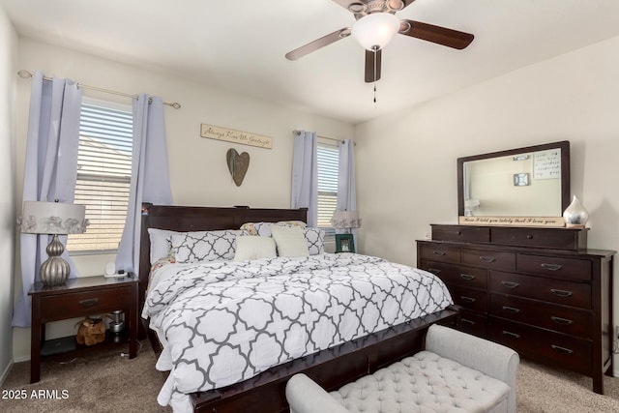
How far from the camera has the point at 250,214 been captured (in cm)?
343

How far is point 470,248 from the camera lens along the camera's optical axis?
2.82m

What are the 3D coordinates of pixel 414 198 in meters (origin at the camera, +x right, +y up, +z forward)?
(1.32, 0.10, 3.82)

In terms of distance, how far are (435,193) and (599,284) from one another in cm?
172

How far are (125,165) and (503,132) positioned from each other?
370 centimetres

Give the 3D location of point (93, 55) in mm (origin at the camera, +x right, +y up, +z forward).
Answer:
(-1945, 1358, 2734)

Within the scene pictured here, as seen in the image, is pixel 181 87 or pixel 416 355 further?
pixel 181 87

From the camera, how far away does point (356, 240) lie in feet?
14.8

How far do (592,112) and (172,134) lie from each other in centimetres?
378

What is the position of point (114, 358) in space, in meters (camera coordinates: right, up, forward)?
(-1.57, -1.22, 2.45)

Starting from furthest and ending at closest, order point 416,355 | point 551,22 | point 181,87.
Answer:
1. point 181,87
2. point 551,22
3. point 416,355

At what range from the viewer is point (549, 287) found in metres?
2.33

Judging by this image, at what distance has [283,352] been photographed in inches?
58.8

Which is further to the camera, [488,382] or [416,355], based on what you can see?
[416,355]

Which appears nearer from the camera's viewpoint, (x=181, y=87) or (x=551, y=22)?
(x=551, y=22)

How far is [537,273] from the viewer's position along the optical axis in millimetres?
2398

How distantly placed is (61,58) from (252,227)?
2211 millimetres

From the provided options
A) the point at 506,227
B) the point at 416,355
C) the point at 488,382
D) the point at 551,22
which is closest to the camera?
the point at 488,382

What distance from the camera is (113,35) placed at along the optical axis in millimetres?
2412

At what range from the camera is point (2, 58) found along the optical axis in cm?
208

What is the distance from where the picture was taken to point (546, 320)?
2334 millimetres

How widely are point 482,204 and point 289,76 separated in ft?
7.77

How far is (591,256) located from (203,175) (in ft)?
11.2
